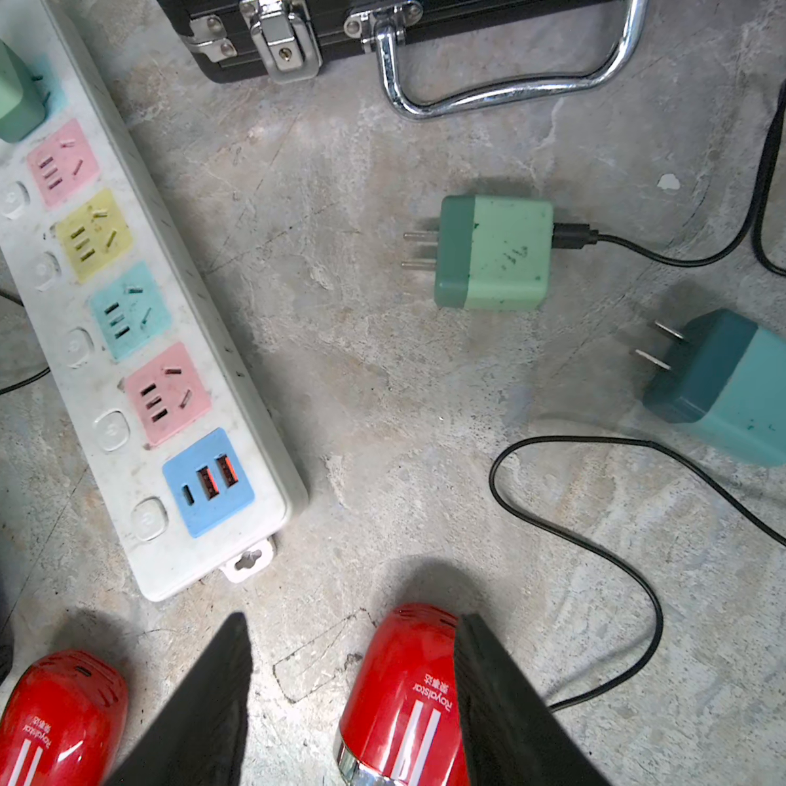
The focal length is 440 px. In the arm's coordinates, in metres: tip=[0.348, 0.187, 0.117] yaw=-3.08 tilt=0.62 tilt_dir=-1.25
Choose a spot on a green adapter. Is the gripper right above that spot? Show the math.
Green adapter: at (738, 386)
Where the gripper would land: (392, 539)
Error right in the picture ≈ 0.131 m
Error up in the picture ≈ 0.061 m
Picture right, in the arm's axes = (cos(yaw), sin(yaw)) = (cos(-3.08), sin(-3.08)) = (-0.998, -0.062)
Picture up, in the arm's axes = (-sin(yaw), cos(yaw)) = (0.062, -0.998)
Move = error right × picture right + error up × picture up = 0.131 × (-0.998, -0.062) + 0.061 × (0.062, -0.998) = (-0.127, -0.069) m
Goal = tip + move = (0.348, 0.187) + (-0.127, -0.069) = (0.221, 0.118) m
Length of the move = √((-0.127)² + (-0.069)²) = 0.145 m
Lined up (within 0.02 m)? 0.145 ≥ 0.02, so no
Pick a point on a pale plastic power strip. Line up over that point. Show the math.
Pale plastic power strip: at (175, 558)
Where the gripper would land: (392, 539)
Error right in the picture ≈ -0.091 m
Error up in the picture ≈ -0.006 m
Picture right, in the arm's axes = (cos(yaw), sin(yaw)) = (cos(-3.08), sin(-3.08)) = (-0.998, -0.062)
Picture up, in the arm's axes = (-sin(yaw), cos(yaw)) = (0.062, -0.998)
Move = error right × picture right + error up × picture up = -0.091 × (-0.998, -0.062) + (-0.006) × (0.062, -0.998) = (0.090, 0.012) m
Goal = tip + move = (0.348, 0.187) + (0.090, 0.012) = (0.438, 0.199) m
Length of the move = √(0.090² + 0.012²) = 0.091 m
Lined up before the move (within 0.02 m)? 0.091 ≥ 0.02, so no
